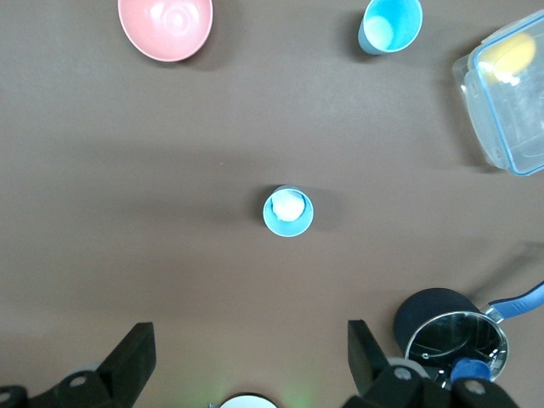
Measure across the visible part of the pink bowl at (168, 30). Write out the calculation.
Physical size ≈ 12.1 cm
Edge pixels: (124, 31), (209, 31)
Size in pixels = 209 − 124 = 85 px
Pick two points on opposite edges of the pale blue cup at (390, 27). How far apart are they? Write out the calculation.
Physical size ≈ 7.9 cm
Edge pixels: (359, 27), (420, 27)
Size in pixels = 420 − 359 = 61 px
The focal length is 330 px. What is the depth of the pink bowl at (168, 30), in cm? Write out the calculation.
Distance from the camera = focal length × physical size ÷ size in pixels = 330 × 12.1 ÷ 85 = 47.0 cm
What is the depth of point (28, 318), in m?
0.660
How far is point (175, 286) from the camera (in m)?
0.629
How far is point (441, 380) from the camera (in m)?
0.576
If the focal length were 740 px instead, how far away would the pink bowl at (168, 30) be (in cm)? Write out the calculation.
Distance from the camera = focal length × physical size ÷ size in pixels = 740 × 12.1 ÷ 85 = 105.3 cm
